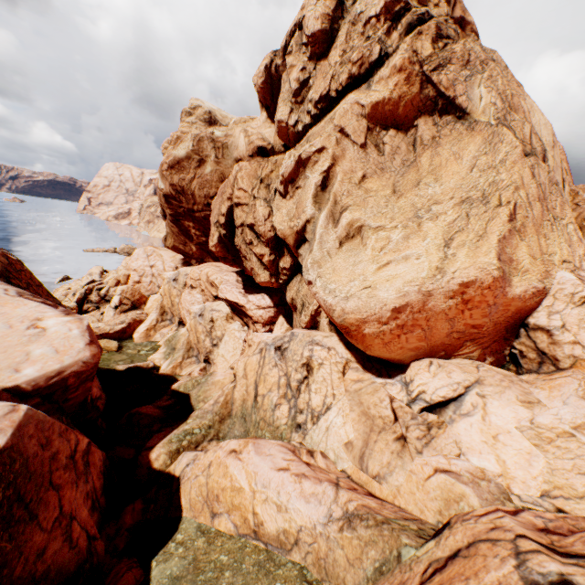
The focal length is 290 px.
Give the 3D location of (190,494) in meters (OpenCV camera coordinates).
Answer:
(-4.29, 8.48, 12.31)

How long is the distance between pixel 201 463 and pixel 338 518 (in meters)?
6.72

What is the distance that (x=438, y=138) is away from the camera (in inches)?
682

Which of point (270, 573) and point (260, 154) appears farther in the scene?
point (260, 154)

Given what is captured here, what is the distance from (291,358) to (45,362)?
1097 centimetres

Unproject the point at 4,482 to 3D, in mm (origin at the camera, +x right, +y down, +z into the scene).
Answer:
(-7529, 4952, 7637)

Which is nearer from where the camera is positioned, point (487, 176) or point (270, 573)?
point (270, 573)

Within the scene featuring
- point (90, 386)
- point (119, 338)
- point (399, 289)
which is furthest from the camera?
point (119, 338)

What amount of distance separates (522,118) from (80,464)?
29.4m

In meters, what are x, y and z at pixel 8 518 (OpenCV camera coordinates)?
(-7.40, 5.90, 7.63)

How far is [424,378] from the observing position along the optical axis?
44.8 feet

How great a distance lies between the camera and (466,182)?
15359 mm

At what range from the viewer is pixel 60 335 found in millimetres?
13180

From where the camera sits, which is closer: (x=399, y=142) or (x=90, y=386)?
(x=90, y=386)

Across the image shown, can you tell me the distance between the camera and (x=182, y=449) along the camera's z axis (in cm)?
1538

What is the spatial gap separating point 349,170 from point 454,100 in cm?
801

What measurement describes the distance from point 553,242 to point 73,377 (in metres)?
24.3

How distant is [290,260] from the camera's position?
19219mm

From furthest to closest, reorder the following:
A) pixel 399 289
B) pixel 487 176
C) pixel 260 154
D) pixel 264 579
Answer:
1. pixel 260 154
2. pixel 487 176
3. pixel 399 289
4. pixel 264 579

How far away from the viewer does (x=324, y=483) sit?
1093 centimetres

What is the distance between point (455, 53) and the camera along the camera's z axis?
17.5m

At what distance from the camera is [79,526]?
9.87 metres

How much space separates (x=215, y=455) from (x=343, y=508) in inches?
245
